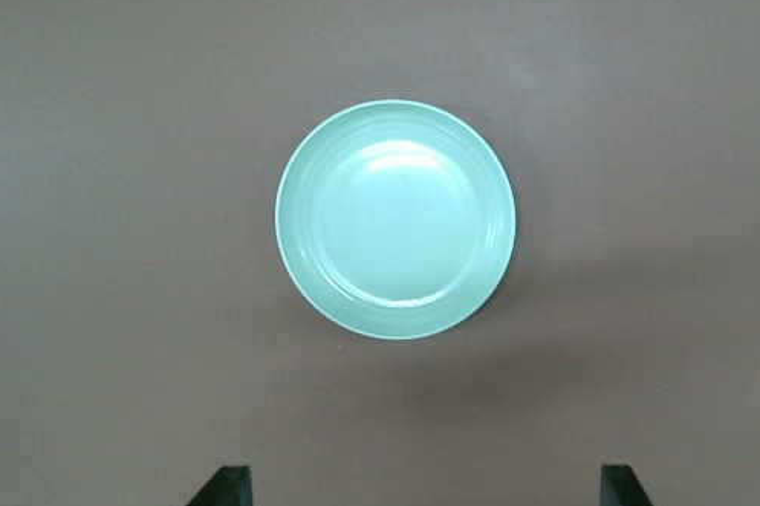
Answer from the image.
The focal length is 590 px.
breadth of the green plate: 7.7 inches
